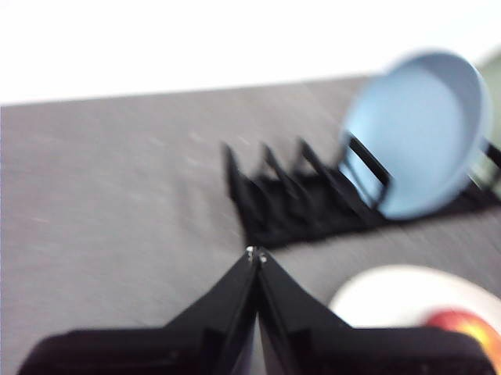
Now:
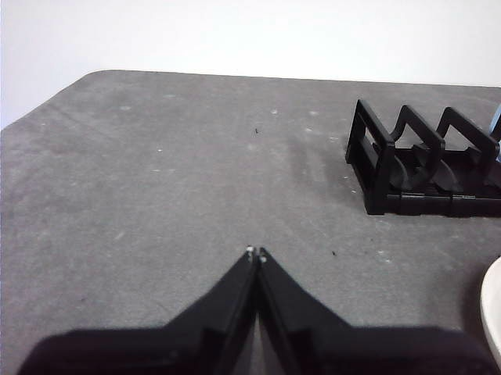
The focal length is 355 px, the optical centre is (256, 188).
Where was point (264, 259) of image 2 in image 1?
on the gripper
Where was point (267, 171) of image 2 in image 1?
[153, 224]
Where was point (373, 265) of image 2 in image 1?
hidden
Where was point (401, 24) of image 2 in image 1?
[268, 30]
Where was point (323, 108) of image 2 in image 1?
[206, 129]
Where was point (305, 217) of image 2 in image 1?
[190, 274]
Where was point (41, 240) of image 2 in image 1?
out of view
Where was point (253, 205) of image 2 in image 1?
[141, 271]
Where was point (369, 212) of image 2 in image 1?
hidden
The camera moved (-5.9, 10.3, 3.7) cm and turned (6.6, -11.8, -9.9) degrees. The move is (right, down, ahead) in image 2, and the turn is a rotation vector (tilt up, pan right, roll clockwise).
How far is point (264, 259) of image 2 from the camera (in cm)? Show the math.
Match in image 1: it moves with the camera, so can't triangulate
Estimated depth: about 11.8 cm
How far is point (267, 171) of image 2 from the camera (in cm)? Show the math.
Match in image 1: (153, 224)
Lens distortion: small
Without the rotation = (153, 224) rotated by (-6.6, 11.8, 9.9) degrees = (220, 252)
Disparity in y = 252 - 171 = 81 px
Pixels from centre = 252 - 188 = 64 px
Depth = (focal length * move down - pixels from centre * move ahead) / disparity = (355 * 10.3 - 64 * 3.7) / 81 = (3656.5 - 236.8) / 81 = 3419.7 / 81 = 42.2 cm
